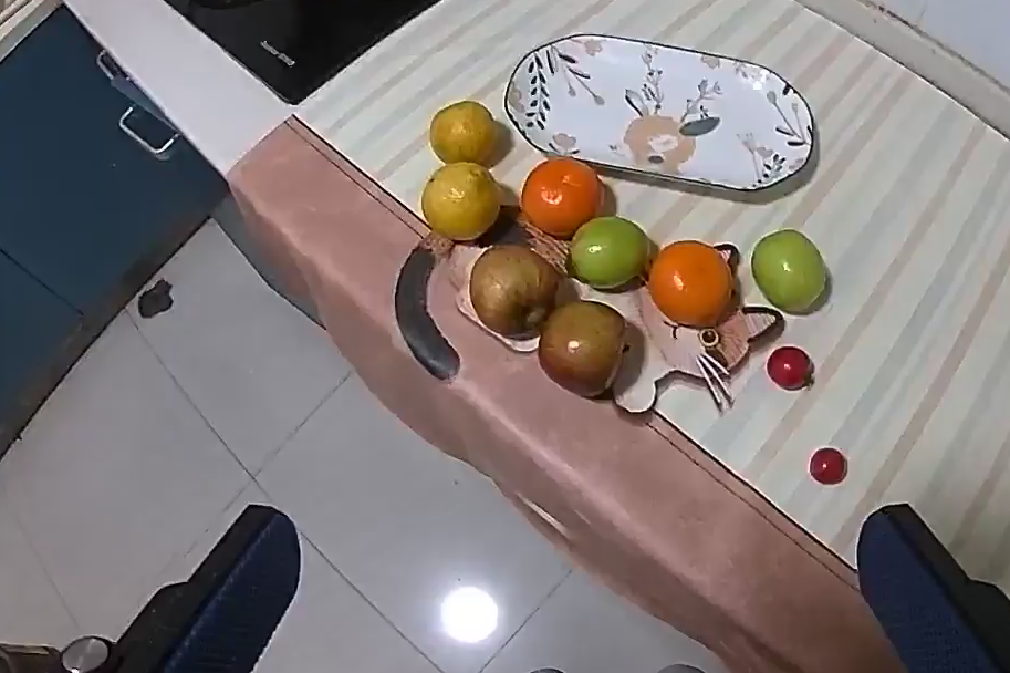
To move the cat-shaped board at (x=689, y=362) toward the middle of the image, do I slide it left or right? left
Should a person facing the camera turn right to look at the empty floral oval plate at (x=662, y=118)? no
